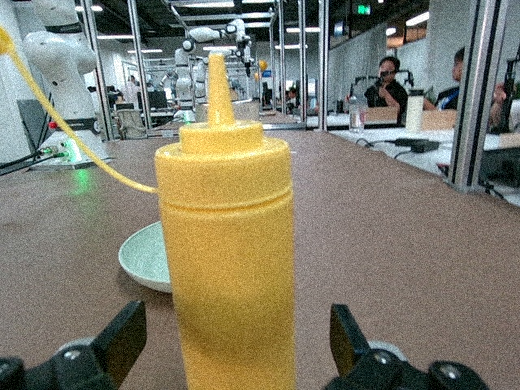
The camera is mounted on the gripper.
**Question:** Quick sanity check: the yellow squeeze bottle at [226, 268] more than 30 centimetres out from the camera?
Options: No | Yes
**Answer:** No

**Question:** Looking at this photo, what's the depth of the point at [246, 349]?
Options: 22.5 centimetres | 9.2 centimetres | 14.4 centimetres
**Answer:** 14.4 centimetres

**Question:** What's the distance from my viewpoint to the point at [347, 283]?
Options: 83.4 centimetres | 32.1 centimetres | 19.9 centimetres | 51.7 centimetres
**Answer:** 32.1 centimetres

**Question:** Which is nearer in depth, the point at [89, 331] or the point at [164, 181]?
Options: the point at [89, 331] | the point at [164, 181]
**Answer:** the point at [164, 181]

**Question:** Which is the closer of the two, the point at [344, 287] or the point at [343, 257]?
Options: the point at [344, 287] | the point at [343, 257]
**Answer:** the point at [344, 287]

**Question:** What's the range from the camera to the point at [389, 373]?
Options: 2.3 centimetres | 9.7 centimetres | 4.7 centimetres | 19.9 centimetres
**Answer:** 9.7 centimetres

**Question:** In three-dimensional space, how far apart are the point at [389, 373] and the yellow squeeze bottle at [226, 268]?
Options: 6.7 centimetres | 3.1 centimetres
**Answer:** 6.7 centimetres

